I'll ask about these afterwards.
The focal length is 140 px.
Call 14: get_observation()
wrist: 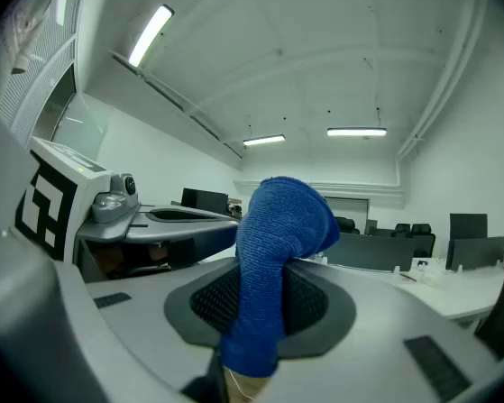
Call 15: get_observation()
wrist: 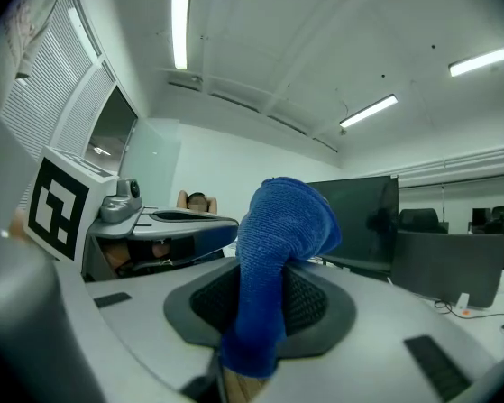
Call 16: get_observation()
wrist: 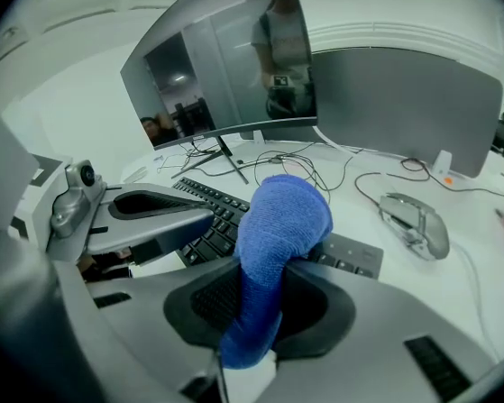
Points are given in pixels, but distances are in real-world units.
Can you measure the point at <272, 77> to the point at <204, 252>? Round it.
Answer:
Looks like 1 foot.
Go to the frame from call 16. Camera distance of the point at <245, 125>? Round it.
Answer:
1 foot or so.
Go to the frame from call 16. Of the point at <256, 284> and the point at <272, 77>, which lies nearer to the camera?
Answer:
The point at <256, 284> is nearer the lens.
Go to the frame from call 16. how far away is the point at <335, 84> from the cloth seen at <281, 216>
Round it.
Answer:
roughly 1 foot
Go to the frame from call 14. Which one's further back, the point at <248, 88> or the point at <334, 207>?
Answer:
The point at <334, 207> is further away.
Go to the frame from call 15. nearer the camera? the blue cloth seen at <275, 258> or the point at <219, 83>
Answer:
It's the blue cloth seen at <275, 258>.
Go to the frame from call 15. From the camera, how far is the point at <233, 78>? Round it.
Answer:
It's roughly 7 feet from the lens.
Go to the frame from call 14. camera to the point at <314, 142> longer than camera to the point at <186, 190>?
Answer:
yes
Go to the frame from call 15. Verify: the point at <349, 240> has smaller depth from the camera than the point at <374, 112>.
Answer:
yes
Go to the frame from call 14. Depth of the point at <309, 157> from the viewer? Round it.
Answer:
It's roughly 12 feet from the lens.
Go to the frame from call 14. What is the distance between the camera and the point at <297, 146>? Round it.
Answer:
The depth is 12 feet.
